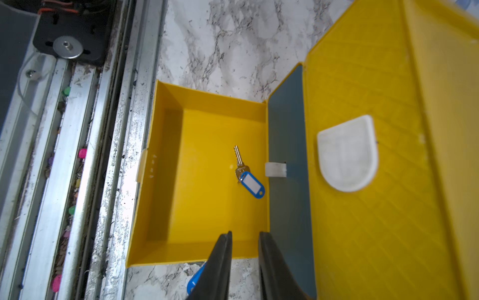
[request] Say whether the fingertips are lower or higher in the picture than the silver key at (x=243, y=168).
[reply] lower
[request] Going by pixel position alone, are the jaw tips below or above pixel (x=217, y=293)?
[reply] above
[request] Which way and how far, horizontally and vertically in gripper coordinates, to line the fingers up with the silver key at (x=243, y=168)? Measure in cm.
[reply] right: 0.3 cm, down: 5.8 cm
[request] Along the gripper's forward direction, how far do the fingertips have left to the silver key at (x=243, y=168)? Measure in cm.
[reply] about 16.5 cm
